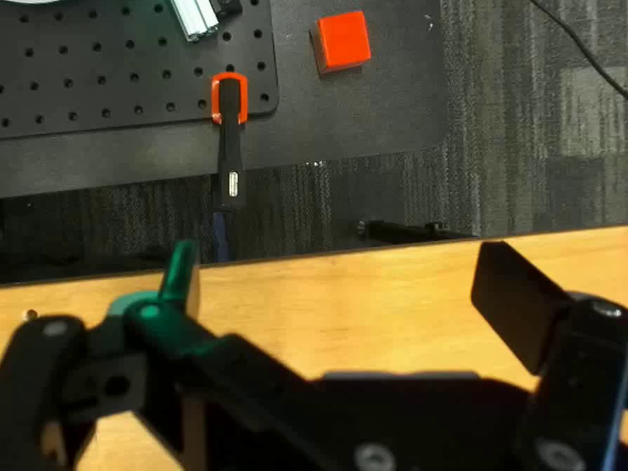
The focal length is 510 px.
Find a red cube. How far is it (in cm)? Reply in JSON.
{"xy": [344, 40], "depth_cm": 41.3}
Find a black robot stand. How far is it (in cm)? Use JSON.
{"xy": [93, 163], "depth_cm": 41.8}
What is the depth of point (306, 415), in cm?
7.5
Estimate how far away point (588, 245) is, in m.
0.46
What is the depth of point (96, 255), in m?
1.19
